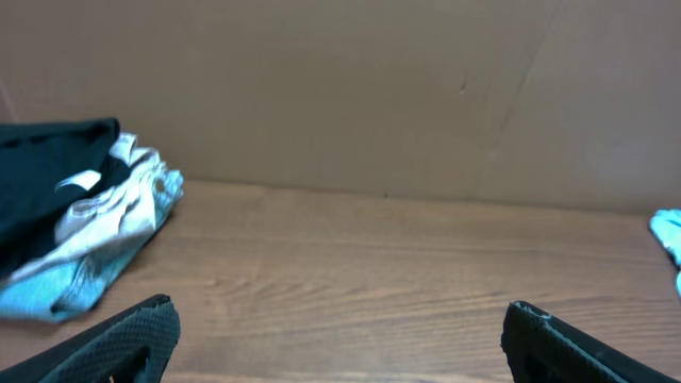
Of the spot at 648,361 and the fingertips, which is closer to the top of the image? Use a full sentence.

The fingertips are nearer the top of the image than the spot at 648,361.

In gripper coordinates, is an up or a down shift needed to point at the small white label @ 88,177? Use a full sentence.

In the gripper's own frame, pointing straight at the small white label @ 88,177 requires the gripper to move down.

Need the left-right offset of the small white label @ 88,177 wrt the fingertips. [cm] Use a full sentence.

The left/right displacement of the small white label @ 88,177 relative to the tool tip is 27.9 centimetres left.

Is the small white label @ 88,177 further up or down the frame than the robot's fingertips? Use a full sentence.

In the frame, the small white label @ 88,177 appears further up.

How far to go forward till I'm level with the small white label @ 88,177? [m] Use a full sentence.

Measured along the approach axis, the fingertips are short of the small white label @ 88,177 by 0.276 metres.

